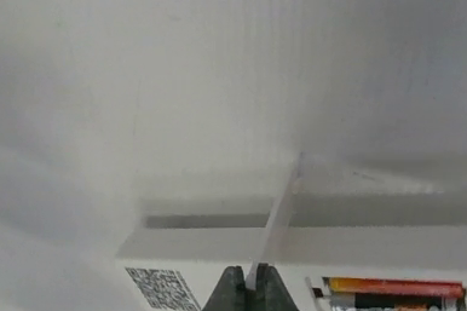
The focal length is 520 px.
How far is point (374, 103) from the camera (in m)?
0.167
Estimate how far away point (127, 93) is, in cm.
21.0
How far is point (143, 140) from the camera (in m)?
0.217
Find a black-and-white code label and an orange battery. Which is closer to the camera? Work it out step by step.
Black-and-white code label: at (167, 294), depth ~ 21.9 cm
Orange battery: at (342, 283), depth ~ 17.3 cm
Depths: 17.3 < 21.9
Closer: orange battery
